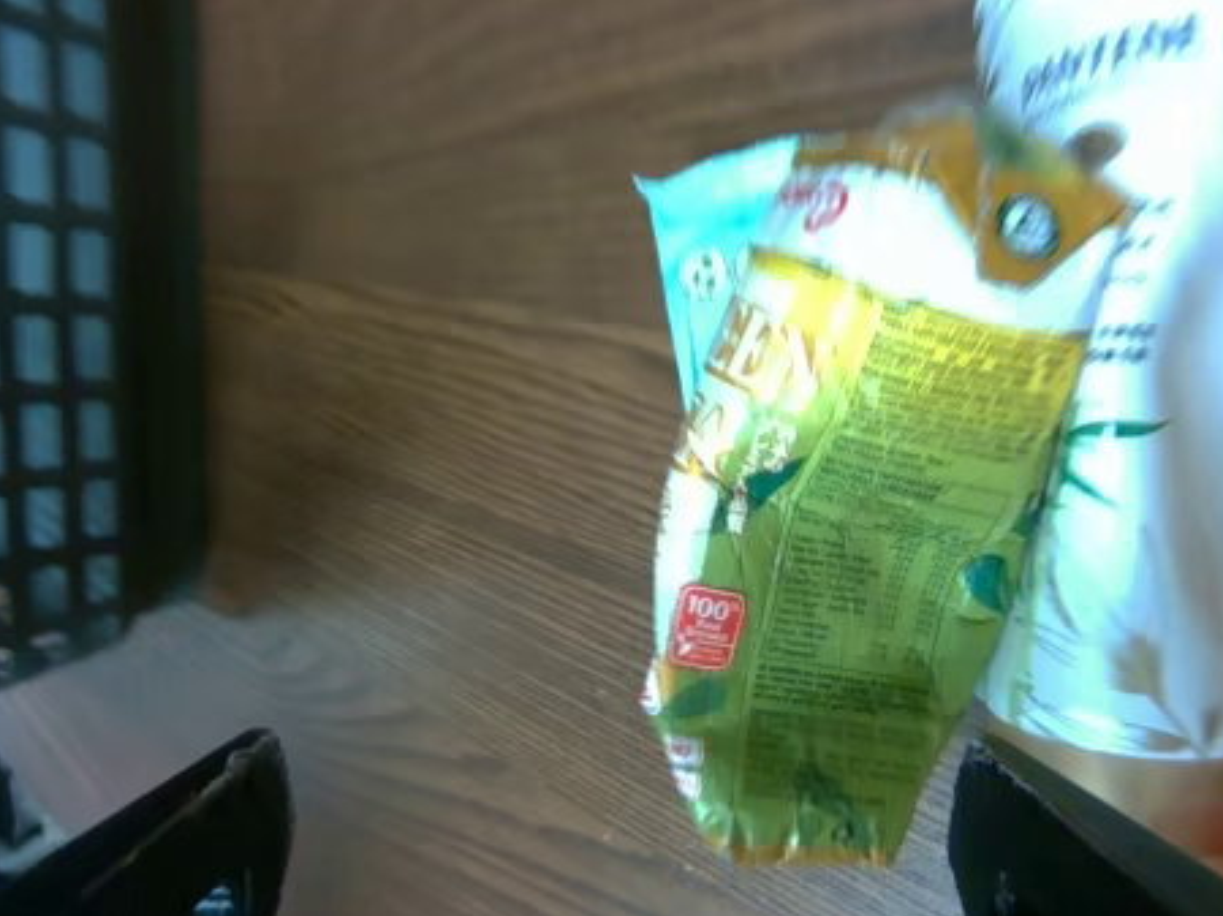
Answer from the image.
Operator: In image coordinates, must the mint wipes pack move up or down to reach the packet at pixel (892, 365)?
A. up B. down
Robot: B.
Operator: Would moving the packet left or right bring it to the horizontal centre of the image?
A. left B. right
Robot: A.
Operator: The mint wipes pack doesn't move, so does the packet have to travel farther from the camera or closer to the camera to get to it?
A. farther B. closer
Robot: A.
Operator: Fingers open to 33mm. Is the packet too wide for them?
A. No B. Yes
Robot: B.
